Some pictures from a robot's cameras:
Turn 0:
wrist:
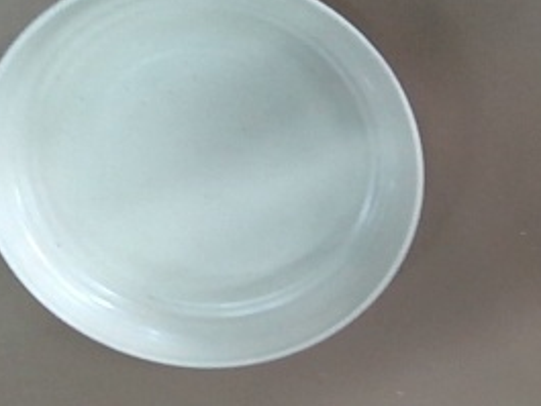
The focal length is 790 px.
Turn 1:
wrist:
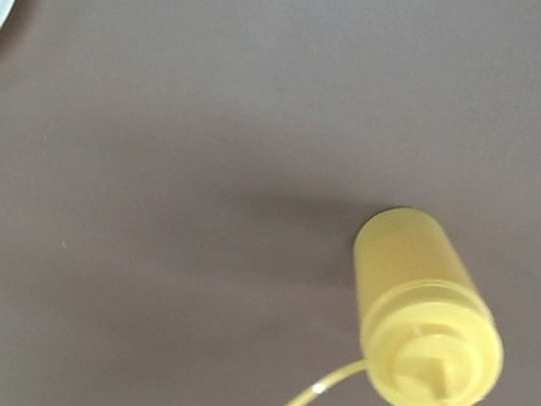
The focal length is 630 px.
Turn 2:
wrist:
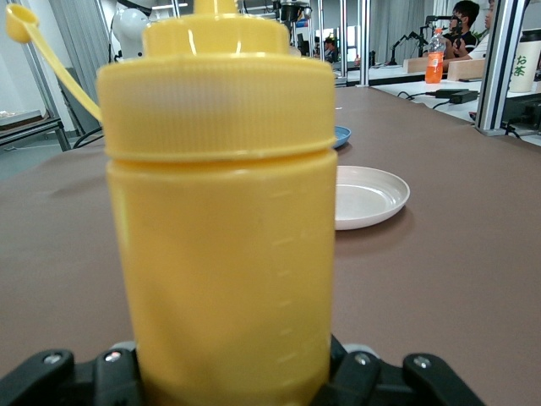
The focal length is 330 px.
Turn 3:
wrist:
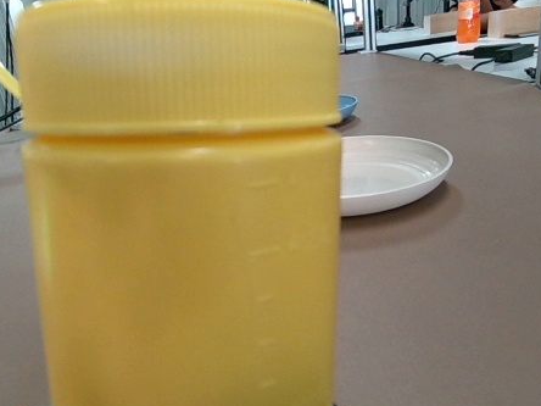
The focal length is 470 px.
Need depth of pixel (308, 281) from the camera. 8.2 cm
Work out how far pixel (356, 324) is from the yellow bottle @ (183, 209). 21.5 cm
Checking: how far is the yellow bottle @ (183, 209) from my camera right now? 7.0 cm
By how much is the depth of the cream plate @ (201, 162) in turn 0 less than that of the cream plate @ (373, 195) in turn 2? 10.2 cm
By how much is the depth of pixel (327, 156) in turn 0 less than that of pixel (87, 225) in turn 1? 9.3 cm
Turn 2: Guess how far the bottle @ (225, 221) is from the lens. 7.0 cm
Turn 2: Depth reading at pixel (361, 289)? 31.0 cm
